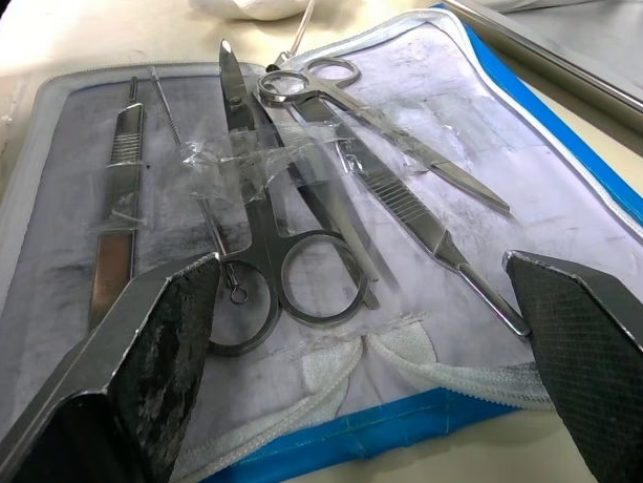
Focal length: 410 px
Operator: Compare the depth of the surface at (440, 404) and the instruments at (292, 265); which is closer to the camera?
Robot: the surface at (440, 404)
Operator: Based on this photo, what's the distance between the surface at (440, 404) and the instruments at (292, 265)?
Robot: roughly 4.6 cm
Operator: The surface at (230, 156) or the surface at (555, 340), farther from camera?
Robot: the surface at (230, 156)
Operator: what depth is the surface at (67, 100) at
Robot: roughly 16.2 cm
Operator: How far are the surface at (423, 362) and the surface at (230, 156) from each other?
Robot: roughly 8.1 cm
Operator: So how far away from us is the surface at (423, 362) in this picture?
Robot: roughly 8.3 cm
